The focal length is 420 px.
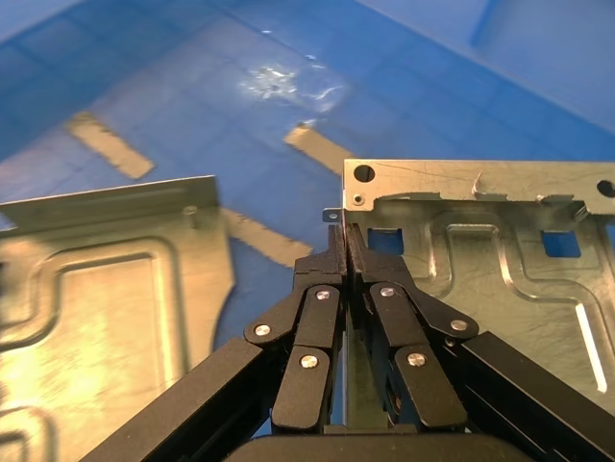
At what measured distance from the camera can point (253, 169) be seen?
0.249 m

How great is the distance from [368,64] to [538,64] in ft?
0.390

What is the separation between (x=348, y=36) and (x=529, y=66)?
0.427 ft

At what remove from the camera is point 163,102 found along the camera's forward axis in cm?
26.7

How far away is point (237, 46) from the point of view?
29.1 centimetres

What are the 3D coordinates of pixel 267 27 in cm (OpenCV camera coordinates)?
(-2.8, -14.5, 30.1)

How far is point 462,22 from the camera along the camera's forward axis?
11.84 inches

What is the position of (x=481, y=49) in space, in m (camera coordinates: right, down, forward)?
(0.126, -0.131, 0.298)

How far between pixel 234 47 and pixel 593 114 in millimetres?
252

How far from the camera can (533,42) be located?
28.5 cm

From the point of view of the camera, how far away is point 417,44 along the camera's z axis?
300 millimetres

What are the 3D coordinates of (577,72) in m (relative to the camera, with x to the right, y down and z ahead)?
(0.184, -0.108, 0.279)

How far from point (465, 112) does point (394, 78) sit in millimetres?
54

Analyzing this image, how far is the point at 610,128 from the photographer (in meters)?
0.280

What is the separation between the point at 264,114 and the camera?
0.880 ft

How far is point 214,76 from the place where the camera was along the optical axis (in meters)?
0.279
